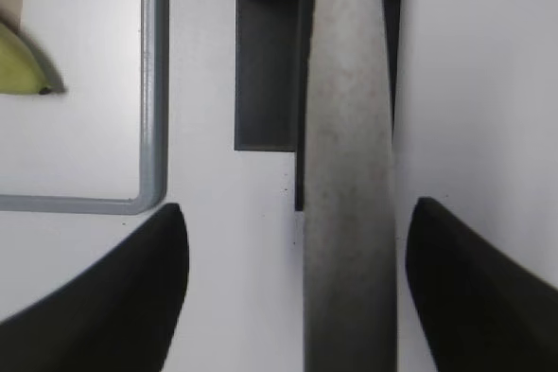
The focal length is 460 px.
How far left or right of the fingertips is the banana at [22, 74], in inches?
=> left by 4.6 in
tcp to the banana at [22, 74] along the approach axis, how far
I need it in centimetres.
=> 9.8 cm
